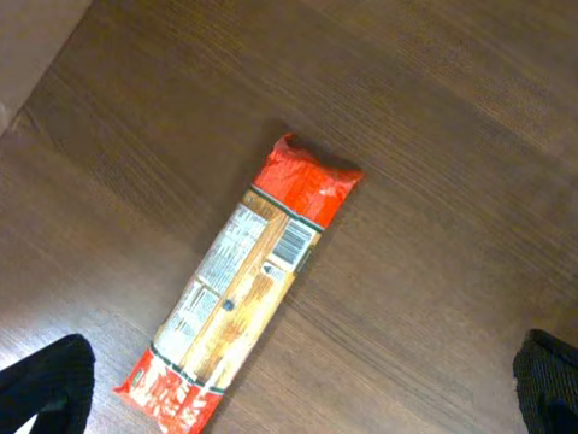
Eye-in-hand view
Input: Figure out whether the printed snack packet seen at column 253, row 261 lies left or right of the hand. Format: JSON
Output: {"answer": "left"}
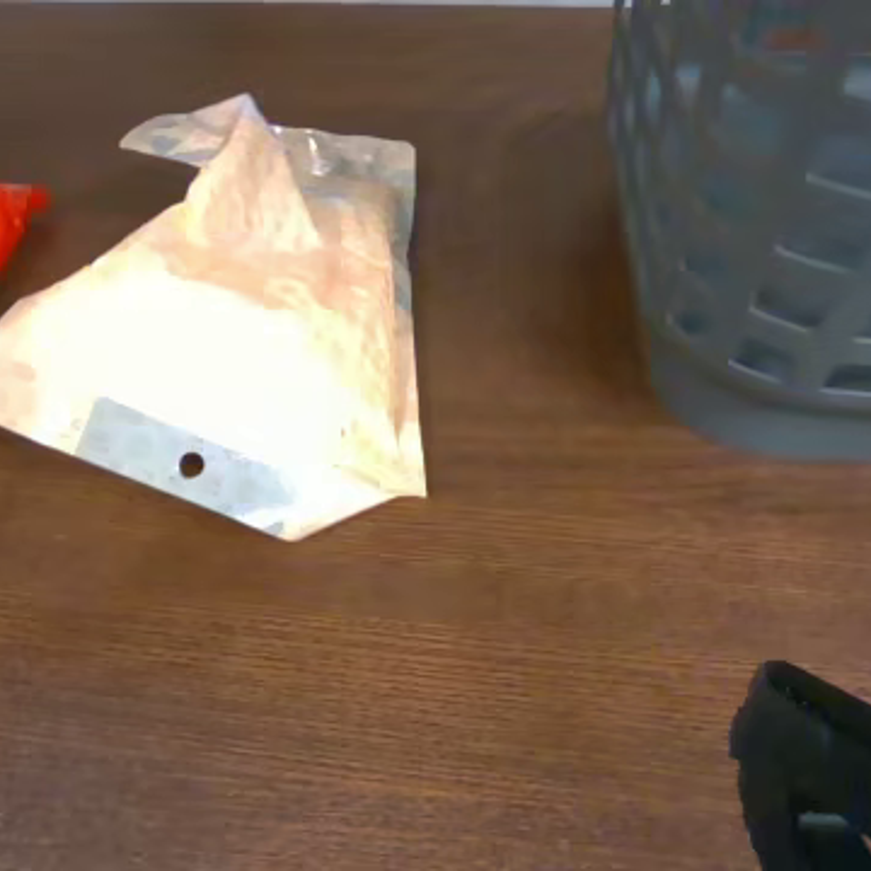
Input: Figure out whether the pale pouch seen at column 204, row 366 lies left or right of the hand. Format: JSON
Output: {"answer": "left"}
